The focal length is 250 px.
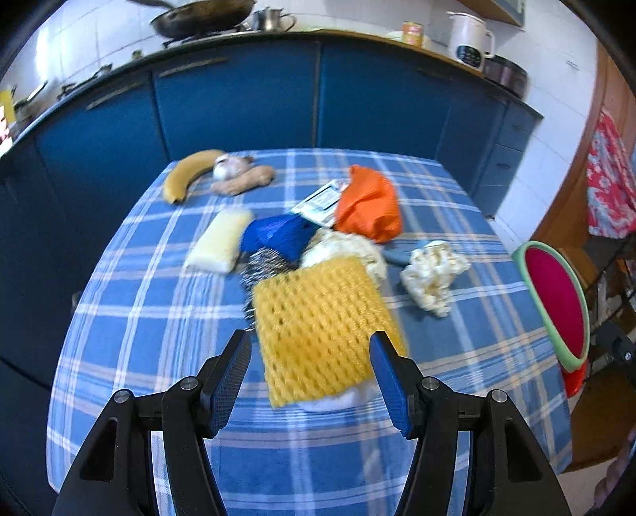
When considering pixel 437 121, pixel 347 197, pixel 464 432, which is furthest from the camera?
pixel 437 121

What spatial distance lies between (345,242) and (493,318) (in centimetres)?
17.6

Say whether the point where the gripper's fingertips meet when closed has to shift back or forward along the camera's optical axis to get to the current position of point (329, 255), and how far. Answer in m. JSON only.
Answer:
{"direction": "forward", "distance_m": 0.054}

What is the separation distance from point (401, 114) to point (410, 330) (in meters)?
0.670

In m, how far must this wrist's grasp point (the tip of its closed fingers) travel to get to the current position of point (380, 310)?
0.043

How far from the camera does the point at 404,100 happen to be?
54.7 cm

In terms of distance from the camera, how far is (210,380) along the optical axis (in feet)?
0.254

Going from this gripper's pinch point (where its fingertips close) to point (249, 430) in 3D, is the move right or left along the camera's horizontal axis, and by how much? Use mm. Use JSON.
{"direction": "left", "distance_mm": 43}

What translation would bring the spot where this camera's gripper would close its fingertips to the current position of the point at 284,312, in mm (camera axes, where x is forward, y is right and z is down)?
(11, -16, -10)

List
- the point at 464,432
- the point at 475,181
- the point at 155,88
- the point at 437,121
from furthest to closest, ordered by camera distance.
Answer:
the point at 475,181 → the point at 437,121 → the point at 155,88 → the point at 464,432

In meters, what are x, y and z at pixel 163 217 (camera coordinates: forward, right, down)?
(0.284, -0.201, -0.073)

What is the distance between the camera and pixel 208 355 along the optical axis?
6.83 inches

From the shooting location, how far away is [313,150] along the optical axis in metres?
0.407

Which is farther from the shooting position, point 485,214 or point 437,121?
point 485,214

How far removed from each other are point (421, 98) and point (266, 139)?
483 millimetres

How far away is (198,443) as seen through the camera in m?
0.050

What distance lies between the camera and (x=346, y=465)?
0.410ft

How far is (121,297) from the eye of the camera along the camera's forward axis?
7.88 inches

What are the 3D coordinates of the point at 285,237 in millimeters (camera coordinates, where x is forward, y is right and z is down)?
(187, -21, -26)

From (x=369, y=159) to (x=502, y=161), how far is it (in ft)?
3.397

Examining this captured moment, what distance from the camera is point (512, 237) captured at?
1.137m

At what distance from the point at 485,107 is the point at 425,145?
351 millimetres

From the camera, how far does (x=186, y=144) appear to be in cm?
47.4

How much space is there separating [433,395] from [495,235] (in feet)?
1.078

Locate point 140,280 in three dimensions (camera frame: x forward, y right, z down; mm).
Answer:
(216, -184, 9)

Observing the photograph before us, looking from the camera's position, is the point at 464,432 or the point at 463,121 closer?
the point at 464,432

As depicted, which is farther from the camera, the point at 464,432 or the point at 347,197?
the point at 347,197
